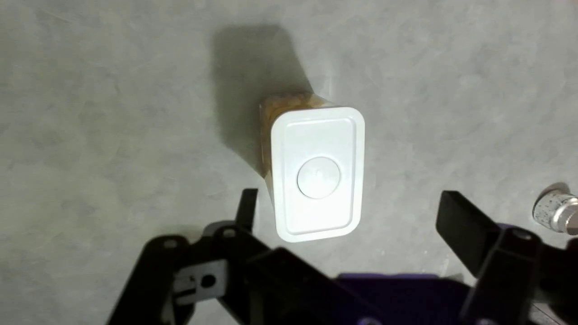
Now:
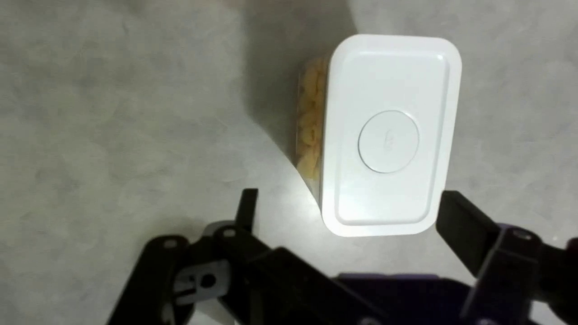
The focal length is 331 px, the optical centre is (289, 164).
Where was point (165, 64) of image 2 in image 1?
[151, 112]
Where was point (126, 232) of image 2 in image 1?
[137, 240]
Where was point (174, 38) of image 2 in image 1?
[157, 91]
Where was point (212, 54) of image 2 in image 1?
[188, 100]
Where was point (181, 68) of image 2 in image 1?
[165, 114]
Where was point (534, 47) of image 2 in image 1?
[448, 66]
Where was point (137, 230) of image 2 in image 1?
[145, 238]
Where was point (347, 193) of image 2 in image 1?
[293, 214]
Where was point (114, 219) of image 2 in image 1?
[126, 231]
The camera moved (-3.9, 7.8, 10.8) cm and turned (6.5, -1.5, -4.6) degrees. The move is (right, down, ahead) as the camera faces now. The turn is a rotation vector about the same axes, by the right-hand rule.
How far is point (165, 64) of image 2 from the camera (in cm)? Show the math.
Match in image 1: (151, 112)
Lens distortion: small
Without the rotation = (151, 112) rotated by (-6.5, 1.5, 4.6) degrees = (166, 140)
Shift in y = 140 - 64 = 76 px
Pixels from centre = 140 - 164 = -24 px
Depth = (focal length * move down - pixels from centre * move ahead) / shift = (331 * 7.8 - (-24) * 10.8) / 76 = (2581.8 - (-259.2)) / 76 = 2841 / 76 = 37.4 cm
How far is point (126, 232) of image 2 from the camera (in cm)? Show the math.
Match in image 1: (137, 240)
Lens distortion: small
Without the rotation = (137, 240) rotated by (-6.5, 1.5, 4.6) degrees = (136, 267)
Shift in y = 267 - 232 = 35 px
Pixels from centre = 267 - 164 = 103 px
Depth = (focal length * move down - pixels from centre * move ahead) / shift = (331 * 7.8 - 103 * 10.8) / 35 = (2581.8 - 1112.4) / 35 = 1469.4 / 35 = 42.0 cm
